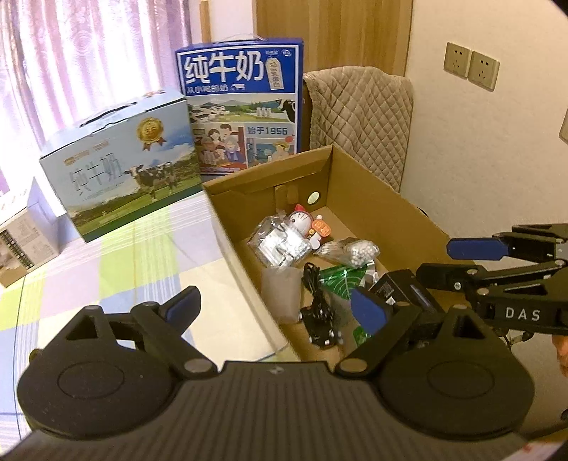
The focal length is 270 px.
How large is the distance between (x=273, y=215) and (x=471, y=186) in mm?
621

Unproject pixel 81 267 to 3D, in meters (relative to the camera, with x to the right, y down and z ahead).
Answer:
(-0.359, 0.077, 0.387)

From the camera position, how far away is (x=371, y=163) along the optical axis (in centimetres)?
75.8

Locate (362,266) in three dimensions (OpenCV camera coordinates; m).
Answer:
(0.116, 0.055, 0.341)

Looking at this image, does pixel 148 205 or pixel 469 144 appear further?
pixel 469 144

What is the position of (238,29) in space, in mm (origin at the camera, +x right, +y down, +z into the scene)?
(-94, -474, 506)

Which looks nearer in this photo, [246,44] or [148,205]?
[246,44]

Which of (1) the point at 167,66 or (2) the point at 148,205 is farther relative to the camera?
(1) the point at 167,66

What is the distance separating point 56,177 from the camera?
32.1cm

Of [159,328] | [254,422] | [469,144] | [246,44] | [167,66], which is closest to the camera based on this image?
[254,422]

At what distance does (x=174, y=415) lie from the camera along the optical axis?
4.1 centimetres

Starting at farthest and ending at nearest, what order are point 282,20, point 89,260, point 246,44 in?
1. point 282,20
2. point 89,260
3. point 246,44

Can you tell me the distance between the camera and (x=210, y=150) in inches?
20.46

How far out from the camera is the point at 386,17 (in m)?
0.518

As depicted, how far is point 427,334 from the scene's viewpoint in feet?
0.253

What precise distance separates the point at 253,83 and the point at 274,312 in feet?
1.211

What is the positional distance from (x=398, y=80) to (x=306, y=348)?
2.430 ft

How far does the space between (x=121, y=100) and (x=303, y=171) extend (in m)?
1.196

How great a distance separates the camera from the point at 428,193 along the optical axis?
79.0 centimetres

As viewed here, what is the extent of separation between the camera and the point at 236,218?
396mm

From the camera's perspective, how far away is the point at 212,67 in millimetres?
394

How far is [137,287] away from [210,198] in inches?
7.41

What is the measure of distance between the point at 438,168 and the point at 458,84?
28.1cm
